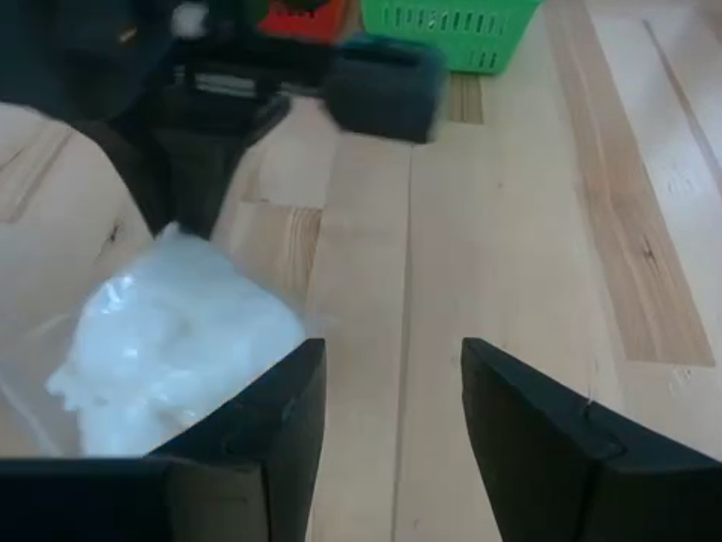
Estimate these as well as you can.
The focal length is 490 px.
The depth of point [713, 319] is 21.9 cm.
Looking at point [131, 407] and point [354, 158], the one further back is point [354, 158].
The depth at point [423, 98] is 13.1 cm.
In the real scene, point [423, 98] and point [417, 35] are separated by 20.1 cm, point to point.
